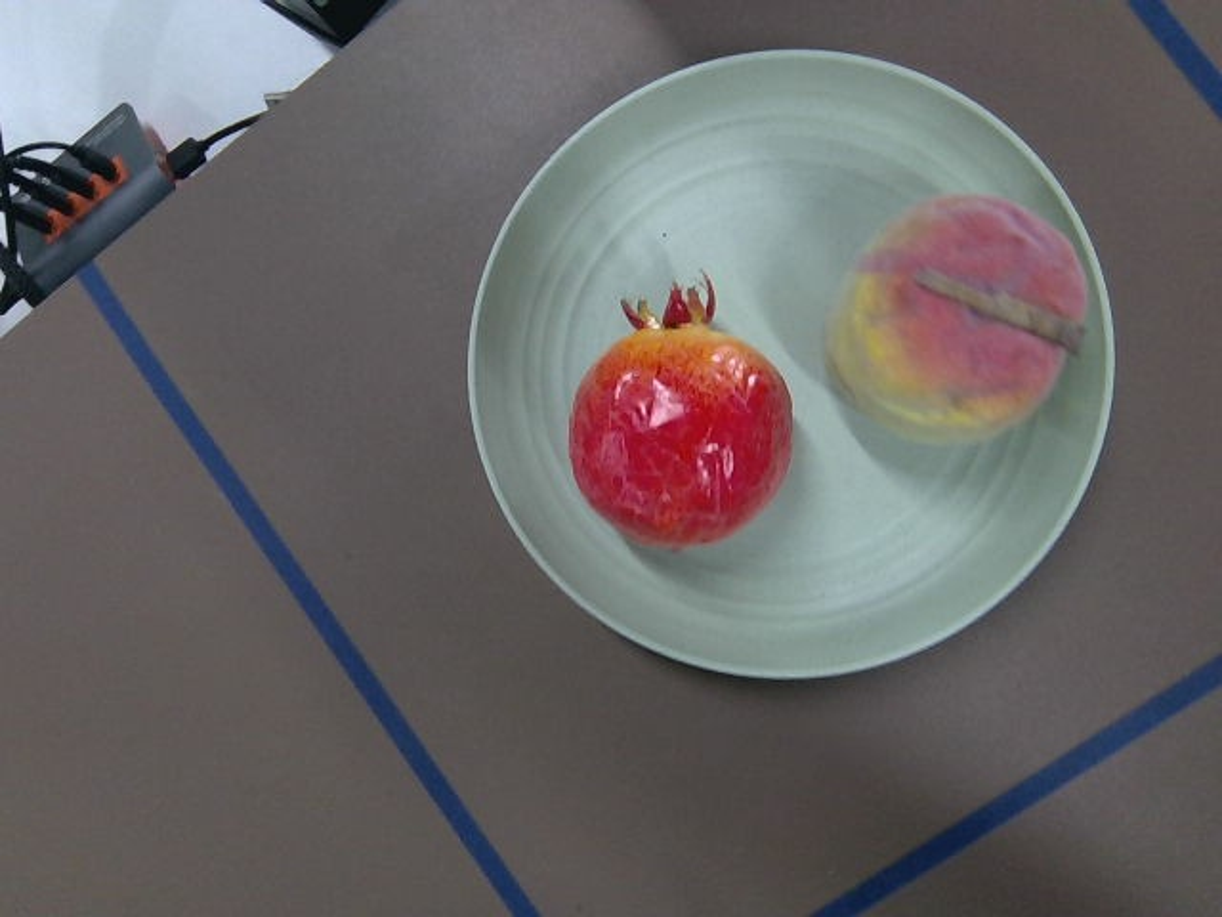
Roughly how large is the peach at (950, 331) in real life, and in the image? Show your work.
Real size: about 8.1 cm
Opposite edges: (895, 431), (1020, 208)
Size in pixels = sqrt((1020 - 895)^2 + (431 - 208)^2) = 256 px
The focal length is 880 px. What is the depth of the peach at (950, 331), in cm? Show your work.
Depth = focal length * real size / size in pixels = 880 * 8.1 / 256 = 27.8 cm
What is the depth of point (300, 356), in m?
0.369
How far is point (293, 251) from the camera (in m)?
0.368
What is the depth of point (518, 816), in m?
0.363
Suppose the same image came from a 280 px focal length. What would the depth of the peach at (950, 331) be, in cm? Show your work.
Depth = focal length * real size / size in pixels = 280 * 8.1 / 256 = 8.9 cm
